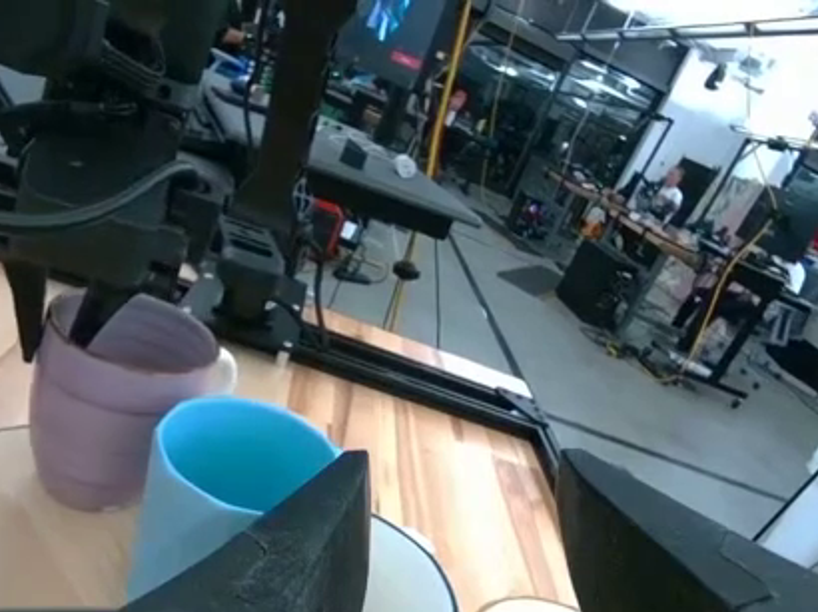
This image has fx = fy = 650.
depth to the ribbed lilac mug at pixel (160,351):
37 centimeters
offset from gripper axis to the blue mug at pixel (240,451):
10 centimeters to the left / 11 centimeters down
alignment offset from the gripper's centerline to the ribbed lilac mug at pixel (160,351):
16 centimeters to the left / 7 centimeters down
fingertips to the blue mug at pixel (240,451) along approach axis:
21 centimeters
